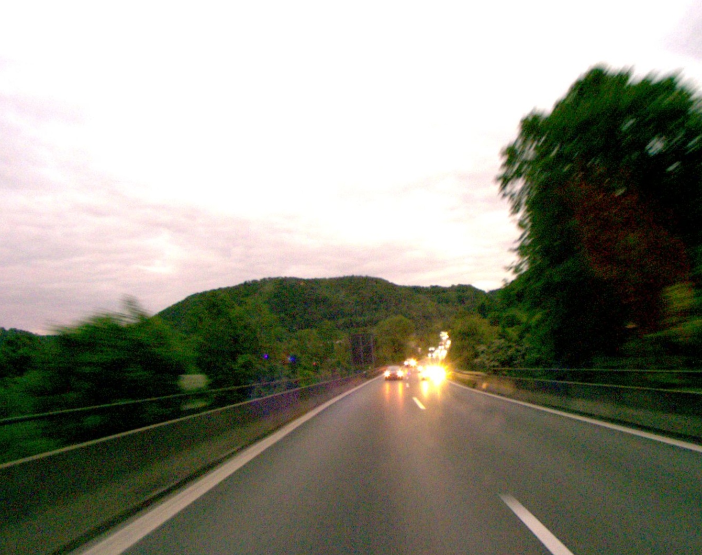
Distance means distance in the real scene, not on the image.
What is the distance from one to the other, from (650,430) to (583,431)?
135 cm

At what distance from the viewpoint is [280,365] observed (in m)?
56.1

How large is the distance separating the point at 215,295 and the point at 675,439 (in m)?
68.3

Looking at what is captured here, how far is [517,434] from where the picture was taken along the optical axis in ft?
33.0

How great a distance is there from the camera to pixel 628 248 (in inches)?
873

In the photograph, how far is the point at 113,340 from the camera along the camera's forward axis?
17.3 metres

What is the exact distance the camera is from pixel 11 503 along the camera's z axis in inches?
145

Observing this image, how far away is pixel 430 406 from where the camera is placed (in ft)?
58.2

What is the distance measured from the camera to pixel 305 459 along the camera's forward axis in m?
8.22

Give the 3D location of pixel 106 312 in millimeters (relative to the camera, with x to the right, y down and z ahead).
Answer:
(-9012, 1383, 18070)

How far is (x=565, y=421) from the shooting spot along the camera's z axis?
38.9 ft

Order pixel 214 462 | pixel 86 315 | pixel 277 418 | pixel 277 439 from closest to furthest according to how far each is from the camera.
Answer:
1. pixel 214 462
2. pixel 277 439
3. pixel 277 418
4. pixel 86 315

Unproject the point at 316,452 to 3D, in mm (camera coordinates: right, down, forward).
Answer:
(-679, 3431, 8983)

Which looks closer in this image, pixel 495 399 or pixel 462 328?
pixel 495 399

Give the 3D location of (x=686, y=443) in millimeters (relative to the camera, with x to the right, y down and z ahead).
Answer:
(6025, 2926, 7898)

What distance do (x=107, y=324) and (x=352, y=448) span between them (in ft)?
39.8

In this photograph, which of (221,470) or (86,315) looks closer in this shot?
(221,470)

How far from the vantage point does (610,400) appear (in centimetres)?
1108

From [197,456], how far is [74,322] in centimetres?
1336

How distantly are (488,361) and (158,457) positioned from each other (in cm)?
4193

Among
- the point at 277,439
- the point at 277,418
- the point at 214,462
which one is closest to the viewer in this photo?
the point at 214,462

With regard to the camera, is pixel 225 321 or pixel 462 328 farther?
pixel 225 321

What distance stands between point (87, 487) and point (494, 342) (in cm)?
4469
